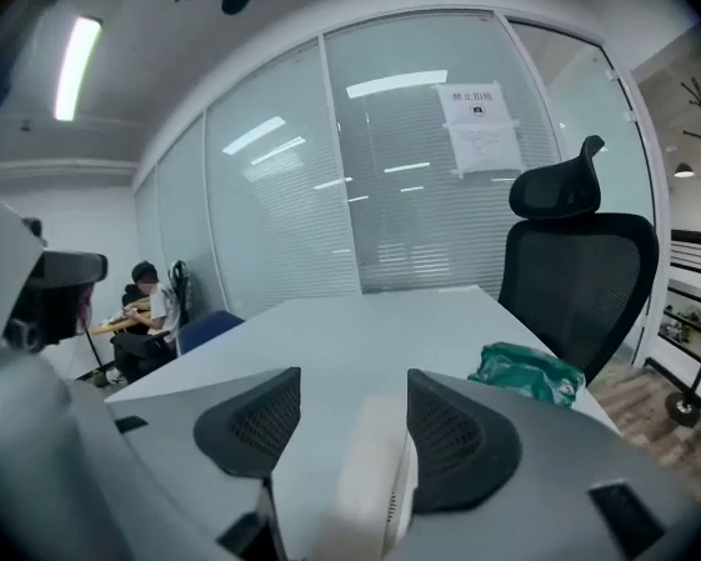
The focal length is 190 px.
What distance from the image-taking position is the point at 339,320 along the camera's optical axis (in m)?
0.636

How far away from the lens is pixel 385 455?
17.3cm

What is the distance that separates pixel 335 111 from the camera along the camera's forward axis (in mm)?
761

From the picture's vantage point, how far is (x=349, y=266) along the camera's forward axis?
3.059ft

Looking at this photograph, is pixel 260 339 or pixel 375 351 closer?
pixel 375 351

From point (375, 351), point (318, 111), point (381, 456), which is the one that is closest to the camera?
point (381, 456)

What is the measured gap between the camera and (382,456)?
0.172 m

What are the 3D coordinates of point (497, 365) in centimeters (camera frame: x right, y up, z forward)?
(20.1, -11.6, 20.6)

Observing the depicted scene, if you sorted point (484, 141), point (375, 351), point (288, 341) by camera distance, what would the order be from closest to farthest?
point (375, 351) → point (288, 341) → point (484, 141)

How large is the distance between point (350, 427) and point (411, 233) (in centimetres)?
76.3

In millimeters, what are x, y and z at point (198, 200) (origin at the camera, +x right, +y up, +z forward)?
(-1217, 639, 1215)

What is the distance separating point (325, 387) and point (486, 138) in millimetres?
1050

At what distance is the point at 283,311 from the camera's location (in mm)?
838

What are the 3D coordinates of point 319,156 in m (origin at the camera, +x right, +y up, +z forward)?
(-0.158, 0.620, 0.849)

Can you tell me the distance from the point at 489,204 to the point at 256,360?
1004mm

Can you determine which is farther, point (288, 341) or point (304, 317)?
point (304, 317)

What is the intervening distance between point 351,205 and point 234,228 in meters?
0.827

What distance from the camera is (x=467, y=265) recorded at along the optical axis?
0.749 meters

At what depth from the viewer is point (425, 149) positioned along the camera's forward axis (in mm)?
692

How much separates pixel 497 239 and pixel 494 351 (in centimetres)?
68.5

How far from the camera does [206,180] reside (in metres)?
1.138

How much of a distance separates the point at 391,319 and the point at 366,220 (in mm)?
492

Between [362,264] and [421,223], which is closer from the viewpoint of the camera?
[421,223]
